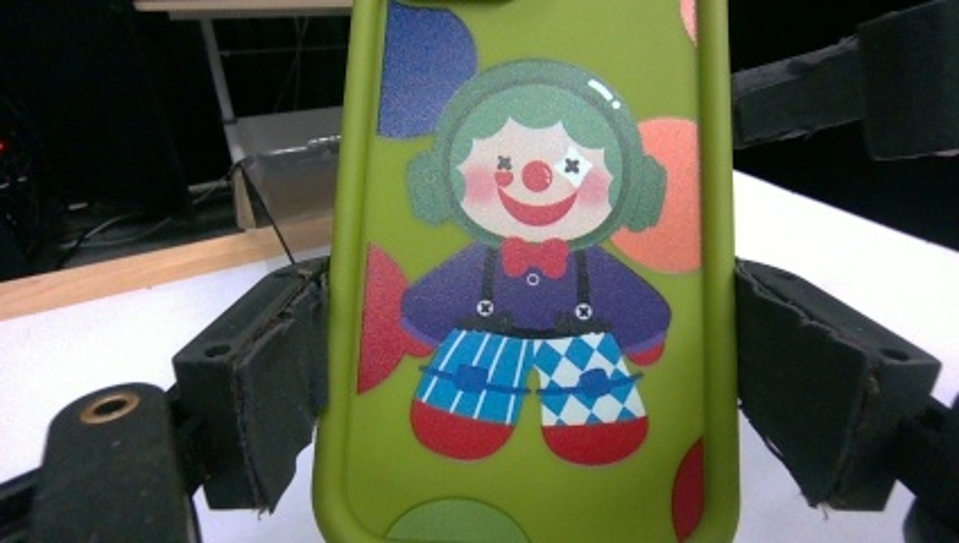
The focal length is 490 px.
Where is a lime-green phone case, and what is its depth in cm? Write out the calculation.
Position in the image: (528, 419)
Edge pixels: (333, 271), (731, 271)
Span in the image = 731 − 333 = 398 px
Real span ≈ 6.8 cm
Distance = focal length × real span ÷ span in the image = 490 × 6.8 ÷ 398 = 8.4 cm
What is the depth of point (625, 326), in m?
0.084
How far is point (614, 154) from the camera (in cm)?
8.8
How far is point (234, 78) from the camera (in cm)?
154.7
